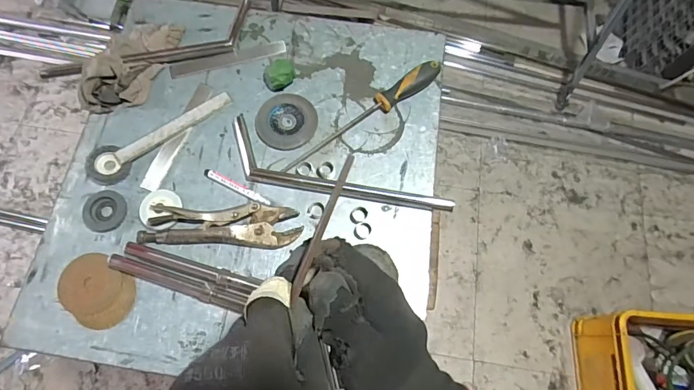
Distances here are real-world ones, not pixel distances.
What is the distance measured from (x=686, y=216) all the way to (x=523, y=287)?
29.11 inches

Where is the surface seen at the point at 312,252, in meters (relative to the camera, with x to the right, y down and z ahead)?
(-0.024, 0.039, 0.276)

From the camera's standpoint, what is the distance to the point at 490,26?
1952 millimetres

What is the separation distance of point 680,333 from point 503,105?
39.61 inches

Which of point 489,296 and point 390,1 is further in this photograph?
point 390,1

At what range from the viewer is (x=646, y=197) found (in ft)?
5.29

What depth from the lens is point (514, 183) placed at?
1.61 meters

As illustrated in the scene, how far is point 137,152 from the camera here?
606mm

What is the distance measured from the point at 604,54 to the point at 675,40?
0.27m

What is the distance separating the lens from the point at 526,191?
1.60m

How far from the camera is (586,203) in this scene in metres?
1.59

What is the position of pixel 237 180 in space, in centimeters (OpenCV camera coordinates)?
(-16.5, -2.2, 60.6)

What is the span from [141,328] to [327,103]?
1.397ft

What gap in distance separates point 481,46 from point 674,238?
3.485ft

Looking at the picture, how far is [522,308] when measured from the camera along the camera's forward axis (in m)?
1.43

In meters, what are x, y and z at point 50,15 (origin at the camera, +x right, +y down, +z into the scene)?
(-1.354, -0.821, 1.815)

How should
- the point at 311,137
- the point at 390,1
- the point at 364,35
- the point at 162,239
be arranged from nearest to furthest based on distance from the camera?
the point at 162,239
the point at 311,137
the point at 364,35
the point at 390,1

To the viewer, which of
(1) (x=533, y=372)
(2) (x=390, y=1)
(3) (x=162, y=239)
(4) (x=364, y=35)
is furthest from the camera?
(2) (x=390, y=1)

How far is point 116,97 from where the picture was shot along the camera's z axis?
2.107ft

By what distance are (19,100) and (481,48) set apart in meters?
1.98

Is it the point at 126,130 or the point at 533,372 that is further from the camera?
the point at 533,372

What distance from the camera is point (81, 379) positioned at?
1286 mm

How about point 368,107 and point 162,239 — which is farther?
point 368,107
